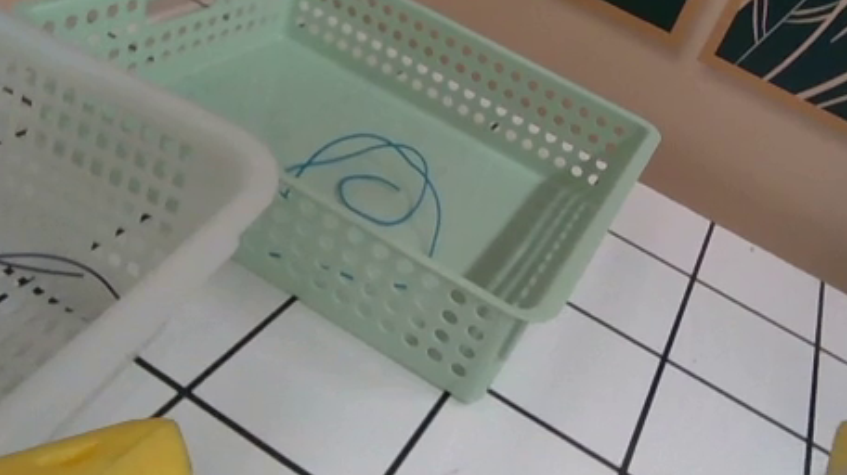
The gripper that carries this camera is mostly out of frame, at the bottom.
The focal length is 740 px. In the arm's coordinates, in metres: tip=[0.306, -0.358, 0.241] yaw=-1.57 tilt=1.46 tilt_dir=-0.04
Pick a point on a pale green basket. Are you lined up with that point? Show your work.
Pale green basket: at (465, 295)
Where the gripper would land, going straight down: below the image
Gap right in the image: about 0.032 m
Gap up in the image: about 0.208 m
Image right, in the arm's axes = (cos(yaw), sin(yaw)) = (cos(-1.57), sin(-1.57)) = (0.001, -1.000)
Image up, in the arm's axes = (-sin(yaw), cos(yaw)) = (1.000, 0.001)
Move = gap right * image right + gap up * image up = 0.032 * (0.001, -1.000) + 0.208 * (1.000, 0.001) = (0.208, -0.032) m
New position = tip + move = (0.306, -0.358) + (0.208, -0.032) = (0.514, -0.390) m
Length of the move = sqrt(0.208^2 + (-0.032)^2) = 0.210 m
Lined up (within 0.02 m)? 0.210 >= 0.02, so no
